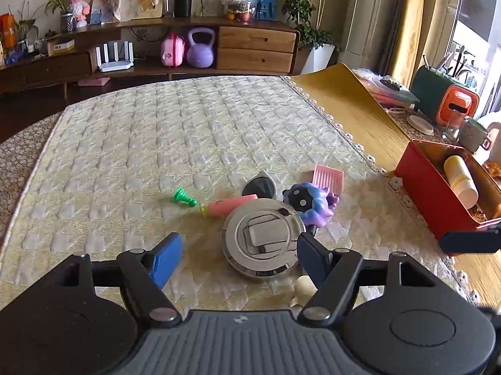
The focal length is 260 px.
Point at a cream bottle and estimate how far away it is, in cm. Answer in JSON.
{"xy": [461, 180], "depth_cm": 30.6}
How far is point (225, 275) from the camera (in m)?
0.23
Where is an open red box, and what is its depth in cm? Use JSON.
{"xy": [428, 187], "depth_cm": 29.8}
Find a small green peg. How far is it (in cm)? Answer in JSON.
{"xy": [184, 197], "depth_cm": 28.6}
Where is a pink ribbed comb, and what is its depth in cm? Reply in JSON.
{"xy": [328, 177], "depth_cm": 34.2}
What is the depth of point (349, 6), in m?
1.44
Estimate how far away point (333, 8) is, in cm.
150.5
